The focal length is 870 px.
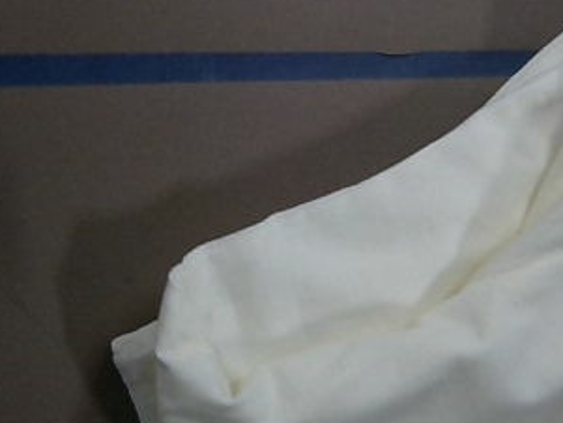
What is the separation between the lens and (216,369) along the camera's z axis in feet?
0.863

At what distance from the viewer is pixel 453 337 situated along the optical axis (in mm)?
285

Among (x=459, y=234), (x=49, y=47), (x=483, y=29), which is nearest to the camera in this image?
(x=49, y=47)

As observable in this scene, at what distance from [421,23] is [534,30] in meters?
0.050

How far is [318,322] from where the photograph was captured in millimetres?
280

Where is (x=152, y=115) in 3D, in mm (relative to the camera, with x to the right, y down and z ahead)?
(-42, -31, 281)

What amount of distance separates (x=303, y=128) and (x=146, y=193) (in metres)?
0.059

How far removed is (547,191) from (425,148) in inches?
1.90

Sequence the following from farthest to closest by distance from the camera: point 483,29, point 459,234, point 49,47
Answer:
point 483,29 → point 459,234 → point 49,47

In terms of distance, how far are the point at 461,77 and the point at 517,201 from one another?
0.050m

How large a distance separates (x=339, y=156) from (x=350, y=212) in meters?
0.023

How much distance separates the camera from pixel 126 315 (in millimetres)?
276

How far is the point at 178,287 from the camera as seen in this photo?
0.267 meters

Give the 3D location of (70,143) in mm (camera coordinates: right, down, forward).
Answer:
(-66, -21, 272)

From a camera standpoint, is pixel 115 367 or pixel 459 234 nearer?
pixel 115 367

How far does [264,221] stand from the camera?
0.280 m

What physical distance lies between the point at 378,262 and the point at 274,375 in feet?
0.170

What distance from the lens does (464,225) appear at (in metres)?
0.302

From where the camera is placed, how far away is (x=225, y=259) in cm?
27.4

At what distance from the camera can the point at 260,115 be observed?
29.3 centimetres

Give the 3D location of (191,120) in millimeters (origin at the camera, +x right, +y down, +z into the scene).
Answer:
(-29, -30, 285)

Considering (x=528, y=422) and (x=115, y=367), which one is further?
(x=528, y=422)
